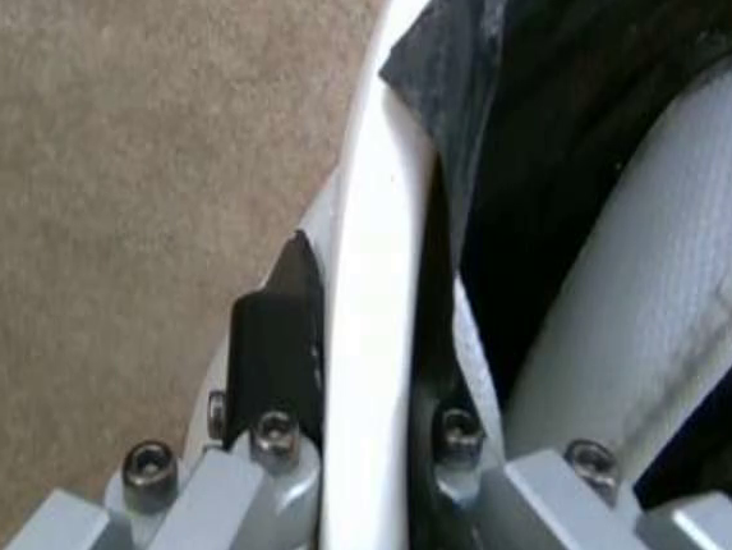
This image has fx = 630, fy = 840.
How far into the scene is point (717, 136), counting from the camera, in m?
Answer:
0.183 meters
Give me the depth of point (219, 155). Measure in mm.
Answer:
447 millimeters
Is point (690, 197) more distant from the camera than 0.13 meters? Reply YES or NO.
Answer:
YES
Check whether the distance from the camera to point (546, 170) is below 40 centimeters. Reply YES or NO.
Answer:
YES
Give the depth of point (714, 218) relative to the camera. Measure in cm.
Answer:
17.6 centimeters
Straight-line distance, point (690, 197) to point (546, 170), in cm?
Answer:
4.0 centimeters
